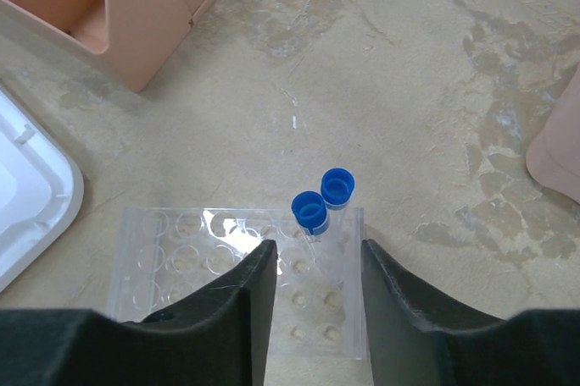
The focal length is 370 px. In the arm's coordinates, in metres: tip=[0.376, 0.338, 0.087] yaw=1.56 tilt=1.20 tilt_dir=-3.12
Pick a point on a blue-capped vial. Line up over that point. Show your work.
Blue-capped vial: pixel (309, 207)
Going straight down, the gripper lands at: (328, 270)
Error right in the image ≈ -0.002 m
Error up in the image ≈ 0.012 m
Image right, in the arm's axes = (cos(yaw), sin(yaw)) = (cos(1.56), sin(1.56)) = (0.011, 1.000)
Image up, in the arm's axes = (-sin(yaw), cos(yaw)) = (-1.000, 0.011)
Move = error right × image right + error up × image up = -0.002 × (0.011, 1.000) + 0.012 × (-1.000, 0.011) = (-0.012, -0.002) m
Goal = tip + move = (0.376, 0.338) + (-0.012, -0.002) = (0.364, 0.336) m
Distance to move = √((-0.012)² + (-0.002)²) = 0.012 m
Lined up already (within 0.02 m)? 0.012 < 0.02, so yes
